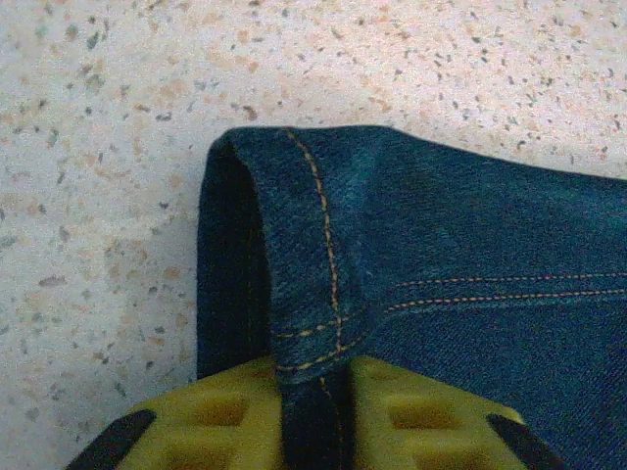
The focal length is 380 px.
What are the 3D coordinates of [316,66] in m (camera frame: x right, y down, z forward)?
(0.001, -0.048, 0.108)

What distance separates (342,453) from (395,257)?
49 millimetres

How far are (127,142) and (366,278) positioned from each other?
2.58 inches

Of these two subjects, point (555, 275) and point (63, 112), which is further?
point (555, 275)

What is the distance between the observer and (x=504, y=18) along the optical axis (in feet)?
0.432

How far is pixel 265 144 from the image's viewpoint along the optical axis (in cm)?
8.0

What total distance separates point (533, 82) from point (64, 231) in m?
0.153

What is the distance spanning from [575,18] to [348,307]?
0.150 meters

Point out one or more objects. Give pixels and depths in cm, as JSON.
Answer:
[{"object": "folded hem", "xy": [323, 225], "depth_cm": 7.5}]

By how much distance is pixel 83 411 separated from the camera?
0.276ft

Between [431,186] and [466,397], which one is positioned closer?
[466,397]

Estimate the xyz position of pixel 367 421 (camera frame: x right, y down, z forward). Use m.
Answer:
(0.009, 0.030, 0.061)

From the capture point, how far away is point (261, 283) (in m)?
0.092

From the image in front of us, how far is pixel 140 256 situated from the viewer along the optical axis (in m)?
0.090

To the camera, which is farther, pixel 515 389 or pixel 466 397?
pixel 515 389

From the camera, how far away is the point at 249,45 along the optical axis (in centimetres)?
10.2

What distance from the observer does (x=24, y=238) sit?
8.3 centimetres

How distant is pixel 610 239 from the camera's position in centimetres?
12.8
